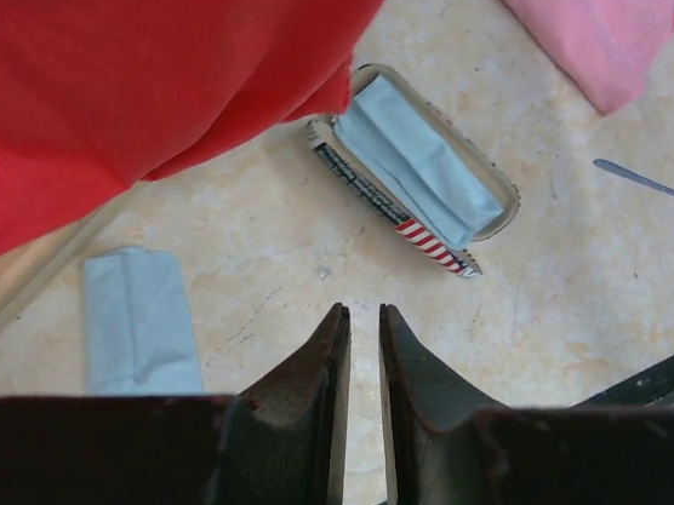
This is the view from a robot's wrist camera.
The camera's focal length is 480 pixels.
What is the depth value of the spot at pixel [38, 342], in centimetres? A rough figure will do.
27 cm
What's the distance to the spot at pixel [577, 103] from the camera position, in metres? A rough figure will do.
0.45 m
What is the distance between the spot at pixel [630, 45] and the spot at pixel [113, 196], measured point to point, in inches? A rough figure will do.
20 in
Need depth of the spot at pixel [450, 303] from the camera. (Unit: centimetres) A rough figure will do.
37 cm
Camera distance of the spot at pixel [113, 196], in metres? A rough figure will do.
0.24 m
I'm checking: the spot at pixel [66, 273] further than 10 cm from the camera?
yep
